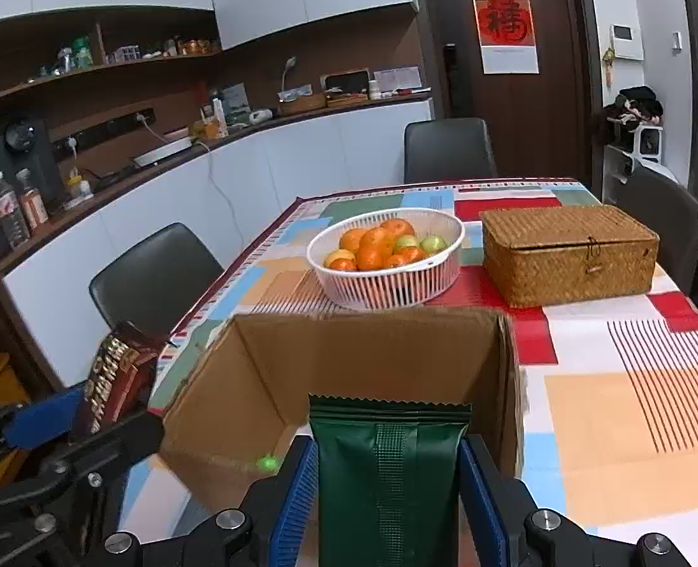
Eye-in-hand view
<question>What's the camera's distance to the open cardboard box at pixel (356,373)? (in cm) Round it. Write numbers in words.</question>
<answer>Thirty-three centimetres.</answer>
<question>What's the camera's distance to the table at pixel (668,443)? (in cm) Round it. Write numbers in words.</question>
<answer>Twenty-six centimetres.</answer>
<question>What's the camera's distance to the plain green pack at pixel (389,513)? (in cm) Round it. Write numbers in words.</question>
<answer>Ten centimetres.</answer>
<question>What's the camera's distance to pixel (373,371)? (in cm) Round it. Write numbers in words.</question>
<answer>Thirty-three centimetres.</answer>
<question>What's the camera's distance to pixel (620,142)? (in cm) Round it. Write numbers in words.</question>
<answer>One hundred sixty-seven centimetres.</answer>
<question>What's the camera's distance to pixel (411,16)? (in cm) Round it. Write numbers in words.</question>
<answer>One hundred seventy-eight centimetres.</answer>
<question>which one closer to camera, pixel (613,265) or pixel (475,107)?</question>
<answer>Pixel (613,265).</answer>
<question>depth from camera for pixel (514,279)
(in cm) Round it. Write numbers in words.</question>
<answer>Forty-nine centimetres.</answer>
